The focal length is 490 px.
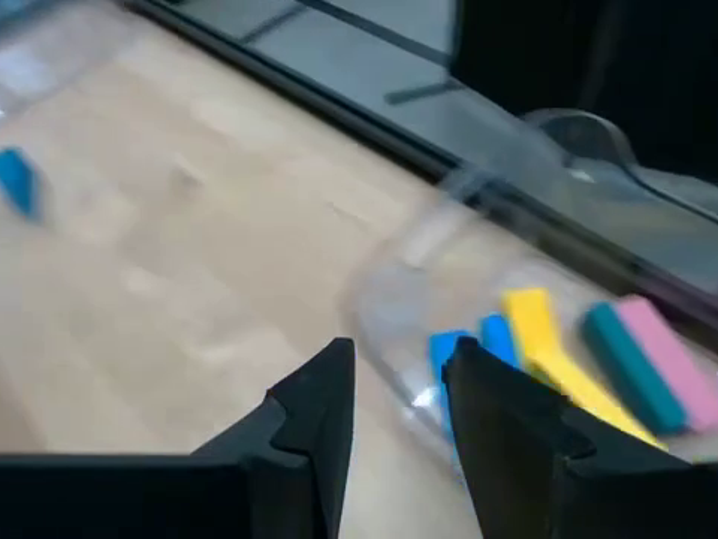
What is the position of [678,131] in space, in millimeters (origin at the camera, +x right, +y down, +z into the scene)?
(827, -358, 1244)

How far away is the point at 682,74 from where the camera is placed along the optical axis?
1.13 meters

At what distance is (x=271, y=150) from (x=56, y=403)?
0.779 feet

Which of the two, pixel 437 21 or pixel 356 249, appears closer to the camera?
pixel 356 249

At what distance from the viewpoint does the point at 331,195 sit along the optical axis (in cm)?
36.7

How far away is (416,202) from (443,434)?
6.55 inches

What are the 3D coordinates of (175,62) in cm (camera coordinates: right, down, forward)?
(-18.4, -20.8, 48.6)

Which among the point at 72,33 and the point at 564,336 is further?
the point at 72,33

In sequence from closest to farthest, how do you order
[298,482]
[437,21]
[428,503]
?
[298,482] < [428,503] < [437,21]

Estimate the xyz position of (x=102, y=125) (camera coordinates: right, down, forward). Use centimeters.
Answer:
(-23.5, -13.2, 44.3)

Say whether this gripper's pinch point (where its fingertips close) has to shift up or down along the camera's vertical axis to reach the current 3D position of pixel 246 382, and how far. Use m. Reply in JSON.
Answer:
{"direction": "down", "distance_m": 0.049}

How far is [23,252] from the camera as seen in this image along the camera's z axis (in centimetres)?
36.8

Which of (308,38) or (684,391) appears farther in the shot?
(308,38)

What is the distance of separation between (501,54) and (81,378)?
4.758 feet

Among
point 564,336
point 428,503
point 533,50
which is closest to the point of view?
point 428,503

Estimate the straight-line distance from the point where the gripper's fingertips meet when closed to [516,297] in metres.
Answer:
0.19

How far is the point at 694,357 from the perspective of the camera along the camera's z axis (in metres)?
0.27

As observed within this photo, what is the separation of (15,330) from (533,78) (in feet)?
4.64

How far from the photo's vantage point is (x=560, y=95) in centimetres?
134.9

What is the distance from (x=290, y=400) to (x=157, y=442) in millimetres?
244

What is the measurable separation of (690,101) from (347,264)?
1240mm

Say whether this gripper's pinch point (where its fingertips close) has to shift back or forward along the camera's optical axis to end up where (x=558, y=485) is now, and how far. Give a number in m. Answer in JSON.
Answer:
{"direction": "back", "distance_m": 0.049}

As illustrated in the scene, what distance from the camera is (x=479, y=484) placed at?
0.09 metres

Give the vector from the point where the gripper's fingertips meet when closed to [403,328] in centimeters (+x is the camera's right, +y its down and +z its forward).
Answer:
(1.6, 1.8, 19.3)

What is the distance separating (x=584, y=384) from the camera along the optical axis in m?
0.24

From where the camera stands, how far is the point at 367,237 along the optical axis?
343 millimetres

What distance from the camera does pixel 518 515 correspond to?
70 millimetres
